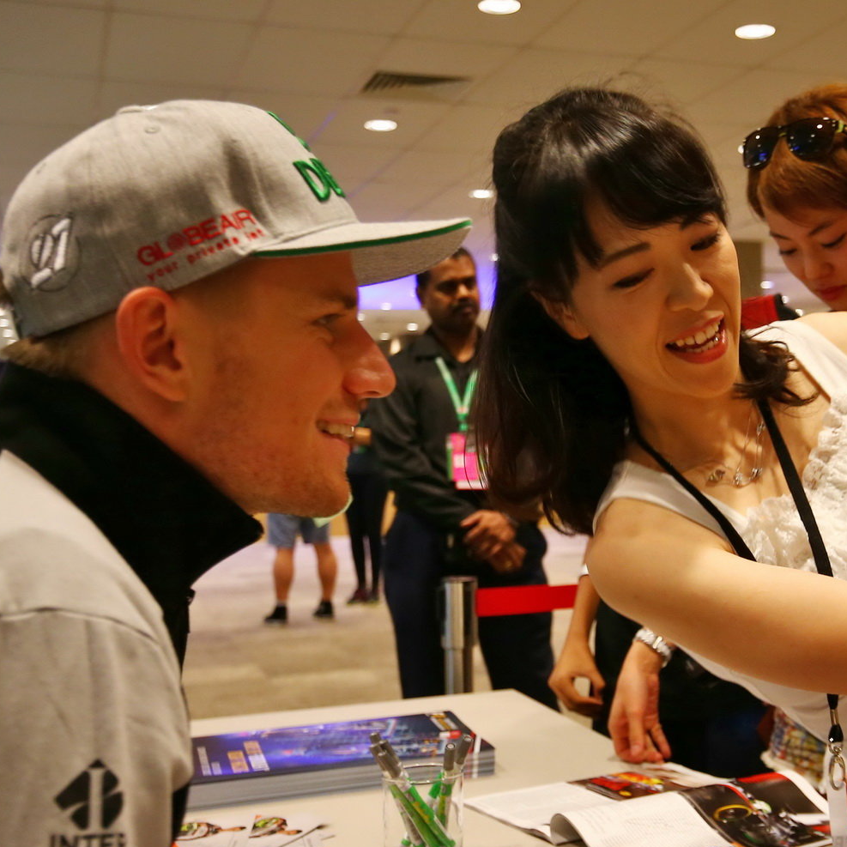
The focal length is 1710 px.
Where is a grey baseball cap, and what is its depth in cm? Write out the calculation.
Position in the image: (183, 213)
Edges: (5, 226), (467, 220)
Span in pixels = √((467 - 5)² + (226 - 220)²) = 462 px
Real span ≈ 28.3 cm
Depth = focal length · real span / span in pixels = 1710 · 28.3 / 462 = 104.7 cm
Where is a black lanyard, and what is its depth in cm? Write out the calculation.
Position in the image: (738, 537)
Edges: (755, 402), (840, 775)
Span in pixels = √((840 - 755)² + (775 - 402)²) = 383 px
Real span ≈ 32.5 cm
Depth = focal length · real span / span in pixels = 1710 · 32.5 / 383 = 145.1 cm
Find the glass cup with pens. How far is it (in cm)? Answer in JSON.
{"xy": [420, 811], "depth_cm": 151.9}
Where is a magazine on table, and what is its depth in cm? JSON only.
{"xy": [675, 819], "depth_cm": 164.1}
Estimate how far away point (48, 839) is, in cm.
88.7
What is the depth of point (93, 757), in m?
0.90
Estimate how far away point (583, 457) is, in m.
1.57
